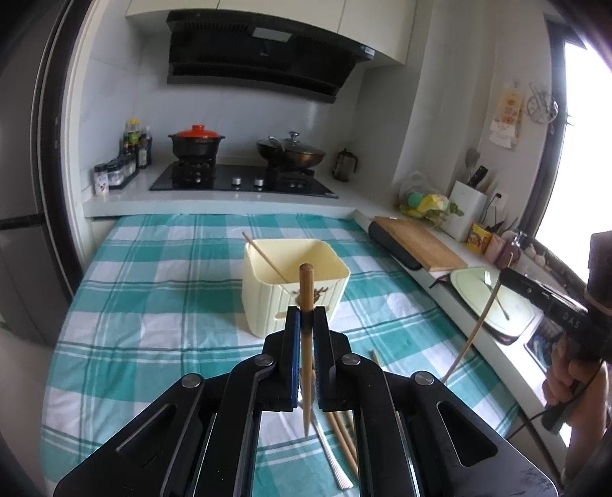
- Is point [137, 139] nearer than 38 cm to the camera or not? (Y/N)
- N
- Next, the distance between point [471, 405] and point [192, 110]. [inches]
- 59.3 in
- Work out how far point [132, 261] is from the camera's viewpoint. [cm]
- 45.9 cm
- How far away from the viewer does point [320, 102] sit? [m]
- 1.147 m
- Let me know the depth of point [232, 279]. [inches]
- 19.7 in
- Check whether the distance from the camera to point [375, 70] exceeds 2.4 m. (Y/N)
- N
